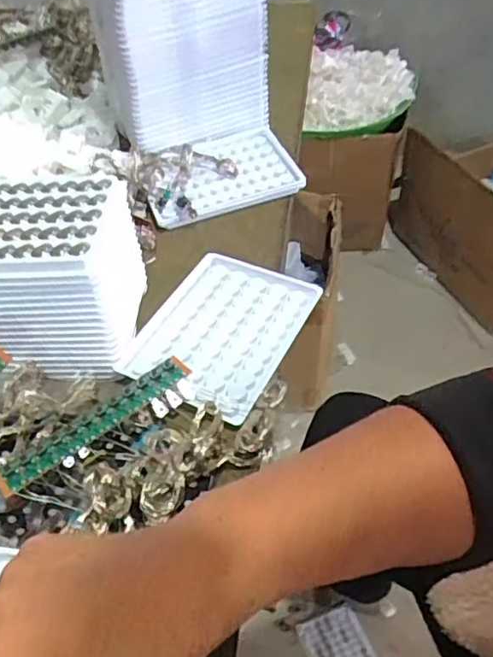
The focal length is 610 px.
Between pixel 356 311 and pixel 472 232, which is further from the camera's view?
pixel 356 311

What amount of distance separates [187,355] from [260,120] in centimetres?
27.9

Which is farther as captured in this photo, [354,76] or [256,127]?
[354,76]

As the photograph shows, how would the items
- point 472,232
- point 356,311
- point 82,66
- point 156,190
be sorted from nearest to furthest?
point 156,190
point 82,66
point 472,232
point 356,311

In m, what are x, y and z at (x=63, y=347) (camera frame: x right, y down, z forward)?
(-0.118, 0.012, 0.385)

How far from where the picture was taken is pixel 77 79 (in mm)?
658

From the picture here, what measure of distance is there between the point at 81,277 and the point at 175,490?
0.132 m

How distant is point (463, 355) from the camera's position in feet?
4.236

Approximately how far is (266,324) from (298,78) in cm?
38.5

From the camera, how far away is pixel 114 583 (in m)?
0.222

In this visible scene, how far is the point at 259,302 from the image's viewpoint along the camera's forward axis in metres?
0.433

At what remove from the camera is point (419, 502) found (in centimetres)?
26.3

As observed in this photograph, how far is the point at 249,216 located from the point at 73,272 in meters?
0.199

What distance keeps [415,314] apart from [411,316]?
12 millimetres

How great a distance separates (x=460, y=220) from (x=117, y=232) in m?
0.984

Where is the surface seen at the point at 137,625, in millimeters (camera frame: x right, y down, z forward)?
(-39, 106, 213)

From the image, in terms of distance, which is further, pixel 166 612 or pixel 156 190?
pixel 156 190

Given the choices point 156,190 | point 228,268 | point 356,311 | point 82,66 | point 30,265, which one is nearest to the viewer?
point 30,265

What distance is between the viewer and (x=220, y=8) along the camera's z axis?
0.502 m

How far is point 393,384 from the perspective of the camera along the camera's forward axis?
127.3cm

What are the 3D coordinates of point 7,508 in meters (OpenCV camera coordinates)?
(-0.135, 0.102, 0.333)

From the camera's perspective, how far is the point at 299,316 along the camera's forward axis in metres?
0.424

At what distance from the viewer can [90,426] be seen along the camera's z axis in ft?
1.138
